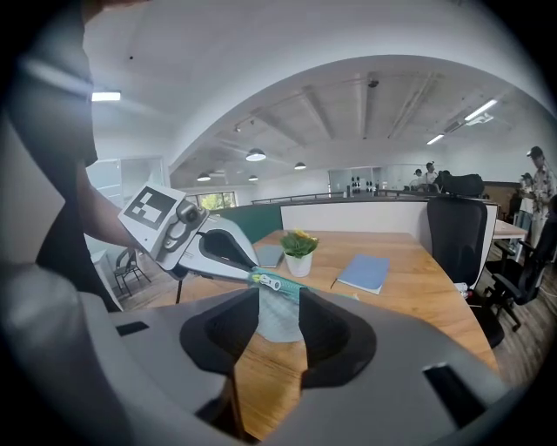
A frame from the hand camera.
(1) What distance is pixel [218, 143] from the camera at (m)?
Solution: 3.67
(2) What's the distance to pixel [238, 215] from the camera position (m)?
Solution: 1.30
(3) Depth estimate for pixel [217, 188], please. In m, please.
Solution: 5.12
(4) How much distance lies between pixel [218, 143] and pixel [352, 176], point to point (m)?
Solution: 5.15
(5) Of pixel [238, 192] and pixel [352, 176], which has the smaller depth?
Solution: pixel [352, 176]
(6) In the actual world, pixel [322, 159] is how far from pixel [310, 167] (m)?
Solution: 0.62
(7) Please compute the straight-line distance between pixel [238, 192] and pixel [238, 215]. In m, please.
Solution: 4.72
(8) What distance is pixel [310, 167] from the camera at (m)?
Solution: 5.41
